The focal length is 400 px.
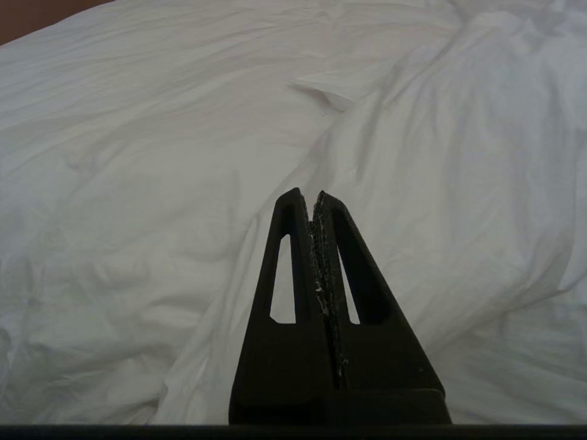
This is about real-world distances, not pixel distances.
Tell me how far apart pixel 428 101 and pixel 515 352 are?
0.926ft

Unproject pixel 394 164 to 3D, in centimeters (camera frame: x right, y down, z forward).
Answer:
(9.6, -5.3, 37.8)

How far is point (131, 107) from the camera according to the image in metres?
0.596

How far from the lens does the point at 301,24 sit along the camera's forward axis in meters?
1.011

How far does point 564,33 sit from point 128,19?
1.006 meters

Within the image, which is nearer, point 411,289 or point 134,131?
point 411,289

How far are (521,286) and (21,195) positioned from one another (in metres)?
0.526

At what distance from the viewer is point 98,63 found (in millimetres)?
746

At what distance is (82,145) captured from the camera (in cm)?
50.1

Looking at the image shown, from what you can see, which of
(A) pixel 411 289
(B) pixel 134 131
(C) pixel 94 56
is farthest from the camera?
(C) pixel 94 56

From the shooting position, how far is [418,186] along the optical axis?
0.364 m

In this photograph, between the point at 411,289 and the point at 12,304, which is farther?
the point at 12,304

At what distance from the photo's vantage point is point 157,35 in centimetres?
91.8

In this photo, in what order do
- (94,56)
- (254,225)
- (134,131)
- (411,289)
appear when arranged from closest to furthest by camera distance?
(411,289)
(254,225)
(134,131)
(94,56)

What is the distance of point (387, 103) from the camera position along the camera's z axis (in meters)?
0.427

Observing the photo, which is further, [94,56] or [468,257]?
[94,56]

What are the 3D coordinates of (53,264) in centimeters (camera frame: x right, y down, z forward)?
(-25.3, 4.7, 40.6)

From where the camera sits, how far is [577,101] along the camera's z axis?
0.366 m

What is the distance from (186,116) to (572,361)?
55.3 centimetres

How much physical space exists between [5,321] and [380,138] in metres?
0.440

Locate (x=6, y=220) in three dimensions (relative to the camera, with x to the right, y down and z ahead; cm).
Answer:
(-32.2, 0.0, 43.1)

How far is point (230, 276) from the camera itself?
0.384m

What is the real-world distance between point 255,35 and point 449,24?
477mm
